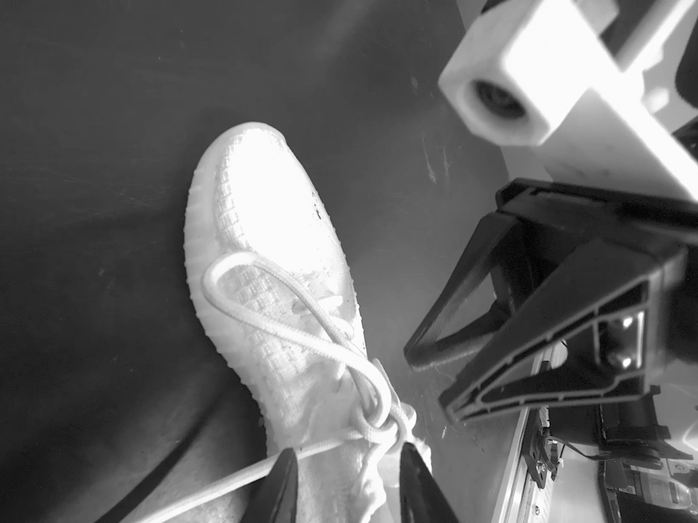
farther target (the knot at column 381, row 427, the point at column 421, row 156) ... The point at column 421, row 156
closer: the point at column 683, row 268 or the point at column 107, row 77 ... The point at column 683, row 268
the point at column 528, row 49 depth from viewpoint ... 0.073 metres
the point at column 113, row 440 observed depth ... 0.111 metres
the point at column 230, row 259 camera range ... 0.116 metres
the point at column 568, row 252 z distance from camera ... 0.122 metres
